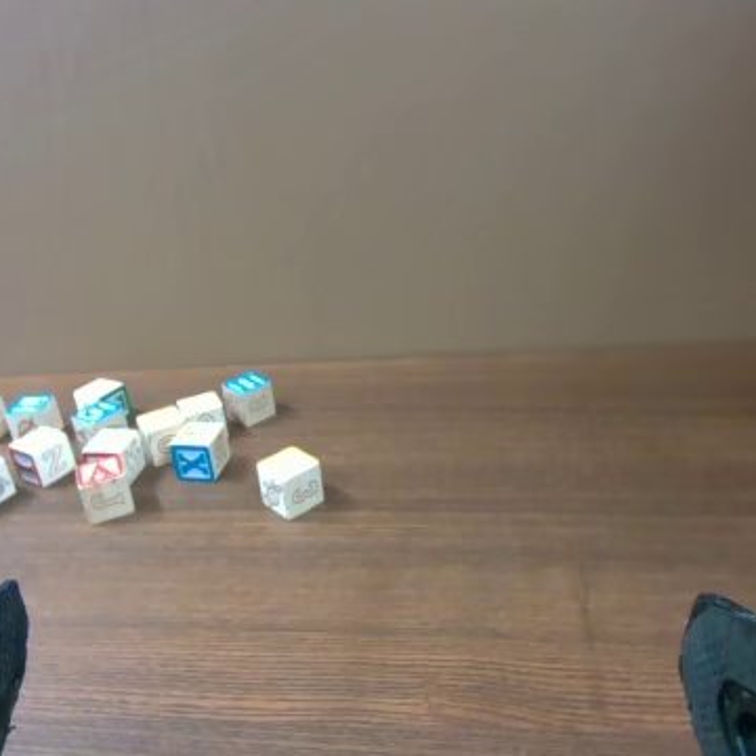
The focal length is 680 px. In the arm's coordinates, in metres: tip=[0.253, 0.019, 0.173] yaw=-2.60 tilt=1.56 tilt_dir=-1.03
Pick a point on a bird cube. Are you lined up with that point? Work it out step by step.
Bird cube: pixel (40, 450)
Where the gripper would land if it went straight down: below the picture
Error right in the picture ≈ -0.236 m
Error up in the picture ≈ 0.332 m
Picture right, in the arm's axes = (cos(yaw), sin(yaw)) = (cos(-2.60), sin(-2.60)) = (-0.857, -0.516)
Picture up, in the arm's axes = (-sin(yaw), cos(yaw)) = (0.516, -0.857)
Move = error right × picture right + error up × picture up = -0.236 × (-0.857, -0.516) + 0.332 × (0.516, -0.857) = (0.374, -0.163) m
Target = tip + move = (0.253, 0.019) + (0.374, -0.163) = (0.627, -0.144) m
Distance to move = √(0.374² + (-0.163)²) = 0.408 m
Lined up (within 0.02 m)? 0.408 ≥ 0.02, so no
